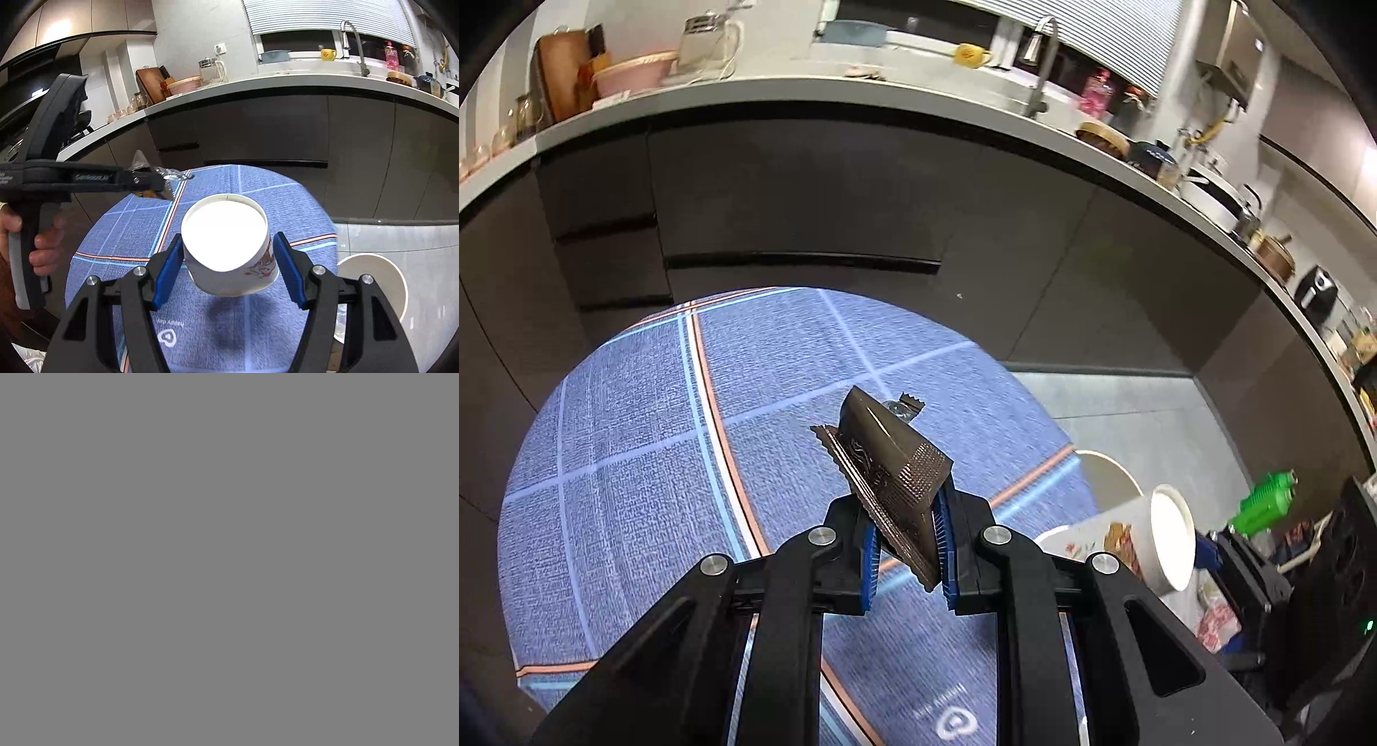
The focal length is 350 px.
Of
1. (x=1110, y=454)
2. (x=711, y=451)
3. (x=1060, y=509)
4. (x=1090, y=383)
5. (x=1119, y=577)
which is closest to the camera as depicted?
(x=1119, y=577)

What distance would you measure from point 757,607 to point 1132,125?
1.85 metres

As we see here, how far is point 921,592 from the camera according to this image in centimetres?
21.1

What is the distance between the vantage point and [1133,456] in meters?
1.10

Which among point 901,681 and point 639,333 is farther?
point 639,333

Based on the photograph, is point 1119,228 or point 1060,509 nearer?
point 1060,509

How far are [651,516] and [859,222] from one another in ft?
2.23

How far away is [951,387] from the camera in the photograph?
1.100 ft

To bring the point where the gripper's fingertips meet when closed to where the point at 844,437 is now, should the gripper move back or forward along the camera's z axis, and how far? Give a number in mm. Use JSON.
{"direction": "back", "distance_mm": 25}

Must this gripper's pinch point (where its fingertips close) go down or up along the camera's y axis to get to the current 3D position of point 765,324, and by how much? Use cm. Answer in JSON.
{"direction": "up", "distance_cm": 9.9}

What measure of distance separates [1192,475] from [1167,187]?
1.16 meters

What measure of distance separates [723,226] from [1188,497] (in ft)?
5.74

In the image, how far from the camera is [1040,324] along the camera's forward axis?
41.46 inches

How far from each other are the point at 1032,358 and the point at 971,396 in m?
0.94

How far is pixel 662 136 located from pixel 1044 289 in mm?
1028

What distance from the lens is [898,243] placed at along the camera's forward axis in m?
0.76

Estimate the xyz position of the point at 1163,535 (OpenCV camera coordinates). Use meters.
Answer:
(0.109, 0.065, 0.113)

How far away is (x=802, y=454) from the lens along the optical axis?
10.23 inches

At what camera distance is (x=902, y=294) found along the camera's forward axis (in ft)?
2.90

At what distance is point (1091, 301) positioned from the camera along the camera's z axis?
0.99m

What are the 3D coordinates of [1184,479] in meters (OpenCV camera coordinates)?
(1.114, 0.385, 1.079)

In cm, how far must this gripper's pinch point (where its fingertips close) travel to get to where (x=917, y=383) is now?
20.3

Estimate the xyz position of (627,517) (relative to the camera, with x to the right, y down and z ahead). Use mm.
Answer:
(-210, 98, 184)

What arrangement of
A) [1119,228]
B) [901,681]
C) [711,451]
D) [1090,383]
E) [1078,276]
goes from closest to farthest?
[901,681] → [711,451] → [1119,228] → [1078,276] → [1090,383]

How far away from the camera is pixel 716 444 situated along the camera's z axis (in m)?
0.24

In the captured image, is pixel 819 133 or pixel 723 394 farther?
pixel 819 133

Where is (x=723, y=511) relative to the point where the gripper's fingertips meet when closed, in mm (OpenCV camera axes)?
(-134, 54, 84)
